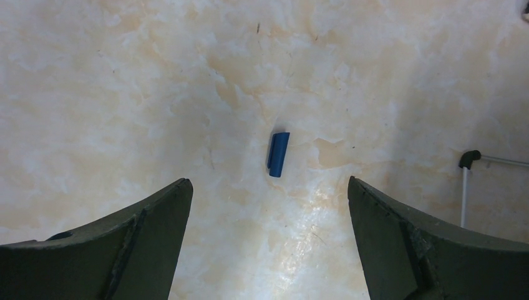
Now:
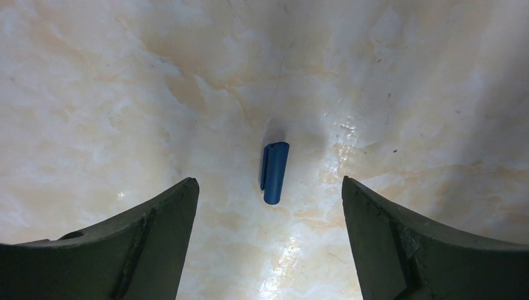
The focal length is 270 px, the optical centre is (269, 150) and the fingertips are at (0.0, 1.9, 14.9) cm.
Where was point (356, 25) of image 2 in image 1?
[327, 68]
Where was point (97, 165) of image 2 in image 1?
[149, 139]
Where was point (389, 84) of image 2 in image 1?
[346, 103]
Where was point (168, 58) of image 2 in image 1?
[220, 72]
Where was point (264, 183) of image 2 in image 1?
[270, 164]
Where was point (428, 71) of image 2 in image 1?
[366, 98]
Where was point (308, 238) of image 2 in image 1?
[297, 217]
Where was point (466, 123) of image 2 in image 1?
[391, 132]
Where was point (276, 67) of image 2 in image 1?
[283, 85]
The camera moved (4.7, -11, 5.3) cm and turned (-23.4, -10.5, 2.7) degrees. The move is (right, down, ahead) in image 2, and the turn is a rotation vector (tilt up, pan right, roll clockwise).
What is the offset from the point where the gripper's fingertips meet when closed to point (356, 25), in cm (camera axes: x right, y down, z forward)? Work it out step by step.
In image 1: (327, 68)
Lens distortion: small
Corrected for the turn = (327, 68) rotated by (23.4, 10.5, -2.7) degrees = (398, -97)
Parallax in y = -97 - 25 = -122 px
Pixels from centre = -97 - 150 = -247 px
Depth = (focal length × move down - pixels from centre × move ahead) / parallax = (270 × (-11) - (-247) × 5.3) / (-122) = (-2970 - (-1309.1)) / (-122) = -1660.9 / (-122) = 13.6 cm
Right of the camera = (x - centre x) × depth / focal length = (356 - 269) × 13.6 / 270 = 4.4 cm
Down from the camera = (y - centre y) × depth / focal length = (25 - 150) × 13.6 / 270 = -6.3 cm
From the fingertips = (right, down, depth) - fingertips = (4.4, -6.3, 13.6) - (0.0, 1.9, 14.9) = (4.4, -8.2, -1.3) cm
Is that point where the fingertips would close? no
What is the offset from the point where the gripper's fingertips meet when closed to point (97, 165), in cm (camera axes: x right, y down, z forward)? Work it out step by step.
In image 1: (149, 139)
Lens distortion: small
Corrected for the turn = (149, 139) rotated by (23.4, 10.5, -2.7) degrees = (193, 29)
Parallax in y = 29 - 165 = -136 px
Pixels from centre = 29 - 150 = -121 px
Depth = (focal length × move down - pixels from centre × move ahead) / parallax = (270 × (-11) - (-121) × 5.3) / (-136) = (-2970 - (-641.3)) / (-136) = -2328.7 / (-136) = 17.1 cm
Right of the camera = (x - centre x) × depth / focal length = (97 - 269) × 17.1 / 270 = -10.9 cm
Down from the camera = (y - centre y) × depth / focal length = (165 - 150) × 17.1 / 270 = 0.9 cm
From the fingertips = (right, down, depth) - fingertips = (-10.9, 0.9, 17.1) - (0.0, 1.9, 14.9) = (-10.9, -1.0, 2.2) cm
Is that point where the fingertips would close? no
